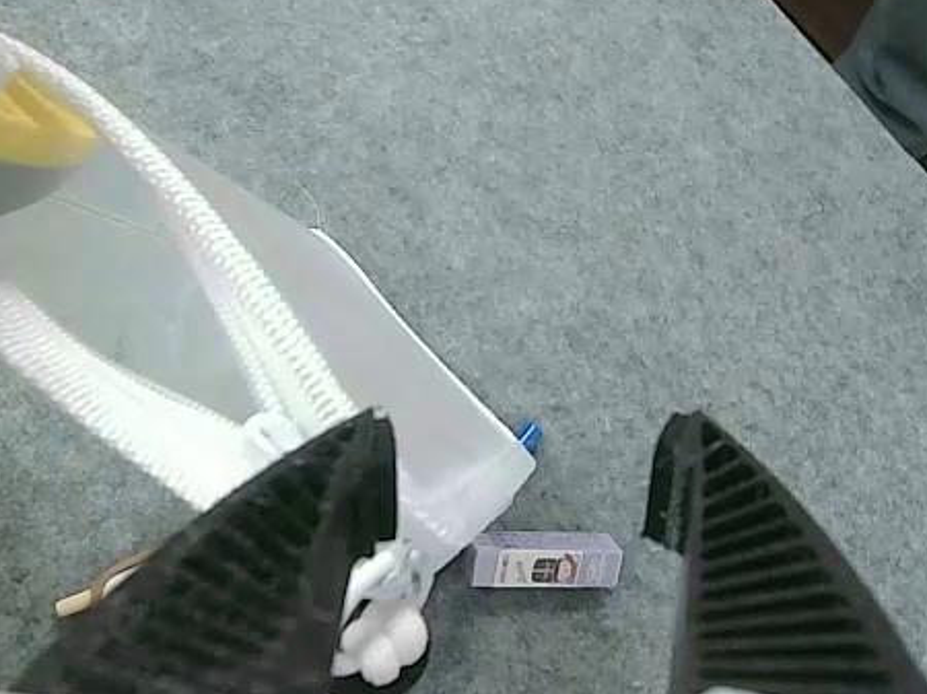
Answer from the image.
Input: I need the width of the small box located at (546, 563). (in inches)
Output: 0.8 in
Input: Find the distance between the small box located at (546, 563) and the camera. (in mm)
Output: 353 mm
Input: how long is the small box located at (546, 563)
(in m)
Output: 0.060 m
